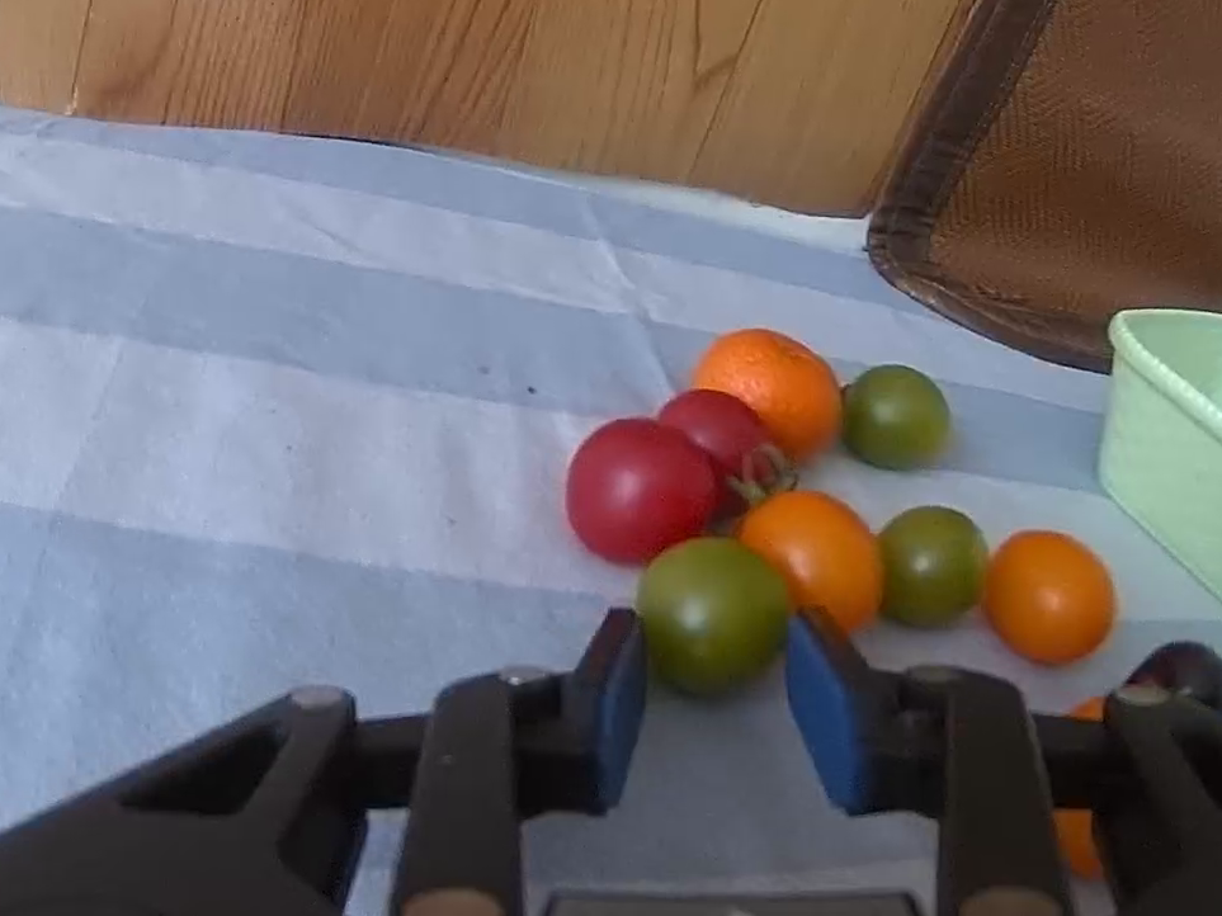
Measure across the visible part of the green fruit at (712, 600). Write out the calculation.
Real span ≈ 2.6 cm
Endpoints: (696, 539), (735, 687)
Apparent span = √((735 − 696)² + (687 − 539)²) = 153 px
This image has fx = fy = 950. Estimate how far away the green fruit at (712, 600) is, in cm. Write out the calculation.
Distance from the camera = focal length × real span ÷ apparent span = 950 × 2.6 ÷ 153 = 16.1 cm
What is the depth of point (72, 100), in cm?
28.4
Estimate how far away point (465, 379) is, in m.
0.229
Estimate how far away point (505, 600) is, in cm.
17.3
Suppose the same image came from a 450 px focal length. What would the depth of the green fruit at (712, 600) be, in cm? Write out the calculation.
Distance from the camera = focal length × real span ÷ apparent span = 450 × 2.6 ÷ 153 = 7.6 cm
